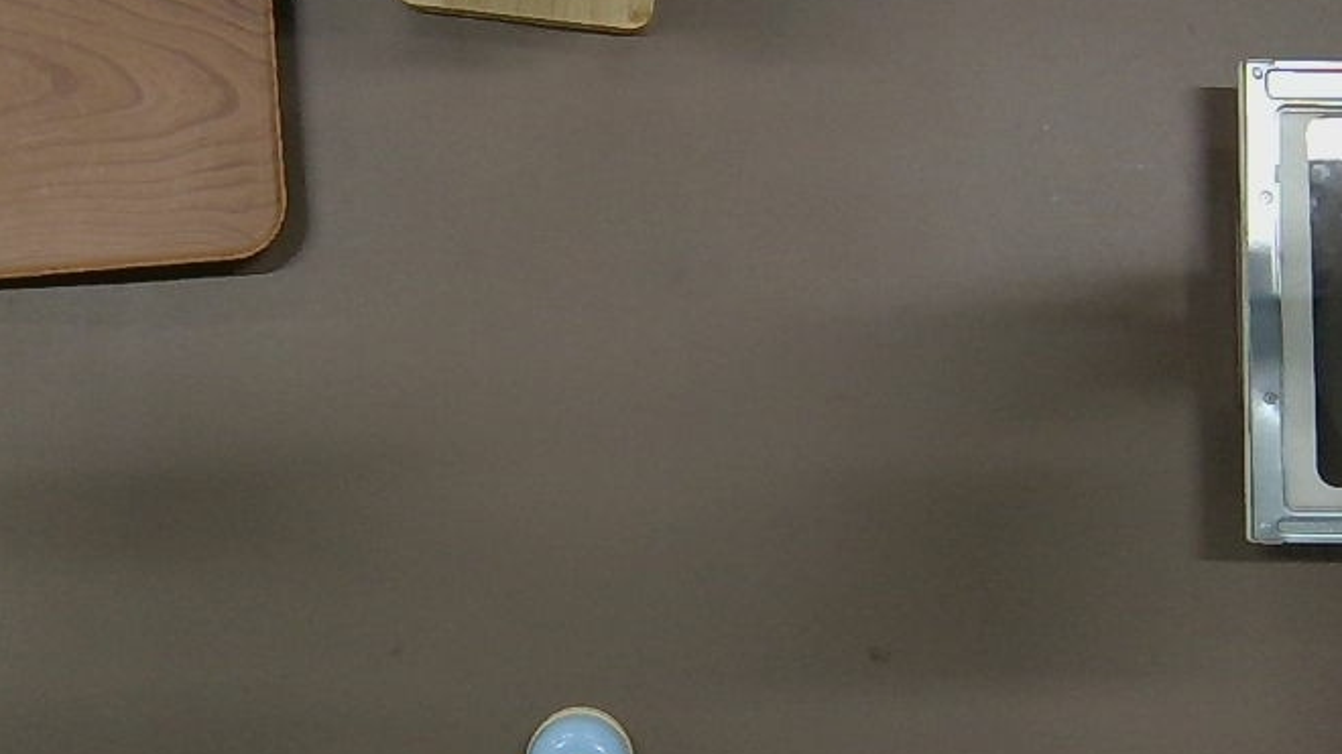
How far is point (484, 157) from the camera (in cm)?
86.3
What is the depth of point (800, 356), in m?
0.851
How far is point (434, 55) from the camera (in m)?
0.870
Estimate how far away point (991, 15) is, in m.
0.875
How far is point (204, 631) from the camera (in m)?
0.839
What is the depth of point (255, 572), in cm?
84.2
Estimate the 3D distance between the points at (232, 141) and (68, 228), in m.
0.113
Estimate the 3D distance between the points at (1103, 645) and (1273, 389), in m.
0.183
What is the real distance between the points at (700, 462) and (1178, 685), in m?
0.319
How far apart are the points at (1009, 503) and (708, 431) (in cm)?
18.9
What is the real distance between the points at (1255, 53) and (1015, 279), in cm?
20.6
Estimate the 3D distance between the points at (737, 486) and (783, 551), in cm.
4.8
